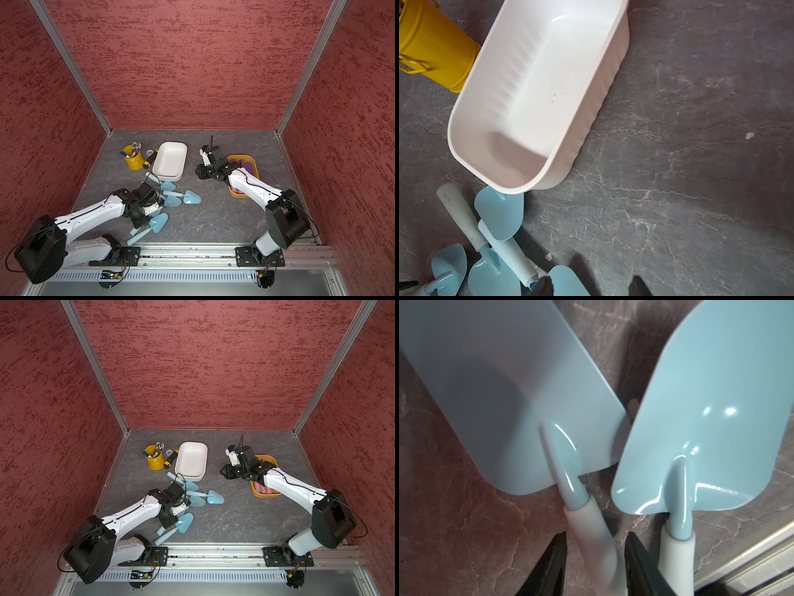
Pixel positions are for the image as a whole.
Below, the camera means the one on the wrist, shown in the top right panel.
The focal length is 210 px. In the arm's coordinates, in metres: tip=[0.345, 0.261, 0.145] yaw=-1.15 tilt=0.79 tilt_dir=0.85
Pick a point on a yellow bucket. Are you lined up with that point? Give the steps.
Yellow bucket: pixel (429, 43)
Where the gripper would land, going straight down: (638, 254)
Gap right in the picture: about -0.252 m
Gap up in the picture: about 0.250 m
Picture right, in the arm's axes = (cos(yaw), sin(yaw)) = (cos(-1.15), sin(-1.15)) = (0.408, -0.913)
Picture up, in the arm's axes = (-sin(yaw), cos(yaw)) = (0.913, 0.408)
Move = gap right * picture right + gap up * picture up = -0.252 * (0.408, -0.913) + 0.250 * (0.913, 0.408) = (0.125, 0.332) m
New position = tip + move = (0.345, 0.261) + (0.125, 0.332) = (0.470, 0.593) m
Distance to move = sqrt(0.125^2 + 0.332^2) = 0.355 m
Lined up (within 0.02 m)? 0.355 >= 0.02, so no
